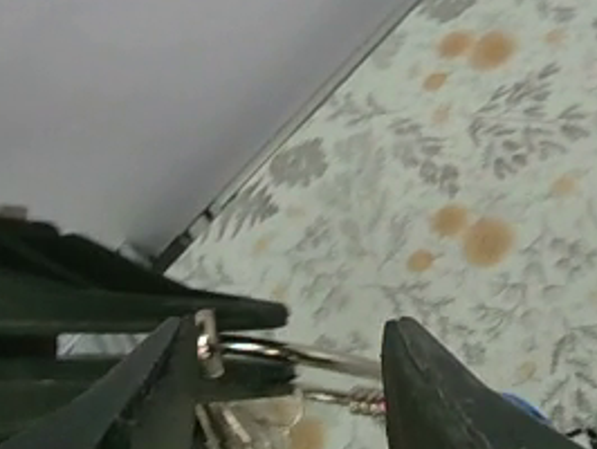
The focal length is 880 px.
Is the spot at (467,306) nearer the camera than the spot at (25,133) is?
yes
What's the distance to the spot at (573,75) from the camera position?
Around 26.6 inches.
Work out how far the spot at (340,173) is from the camera's viewpoint.
It's about 30.3 inches away.
Which is the closer of the two, the spot at (488,81) or the spot at (288,55)?
I'd say the spot at (488,81).
In the actual world, the spot at (467,306) is how far from the spot at (488,81)?
Roughly 7.9 inches.
Where along the depth axis is the spot at (423,37), counting from the camera?
About 31.2 inches.
